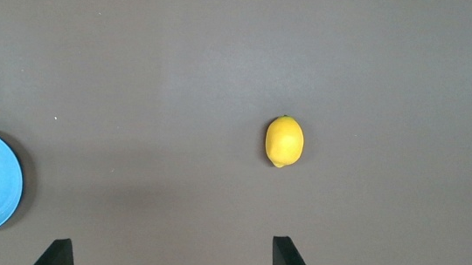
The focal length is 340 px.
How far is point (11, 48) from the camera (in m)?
0.627
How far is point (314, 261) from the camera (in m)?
0.640
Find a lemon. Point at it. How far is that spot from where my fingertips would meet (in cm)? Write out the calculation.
Where the fingertips would meet: pixel (173, 243), depth ≈ 16.4 cm
Lemon: pixel (285, 137), depth ≈ 57.3 cm
Forward = object depth - fingertip depth = 57.3 - 16.4 = 40.9 cm
Right of the fingertips ≈ 16.3 cm
Down from the fingertips ≈ -3.2 cm
Distance = √(forward² + right² + down²) = √(40.9² + 16.3² + (-3.2)²) = 44.1 cm
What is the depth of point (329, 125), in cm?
62.8
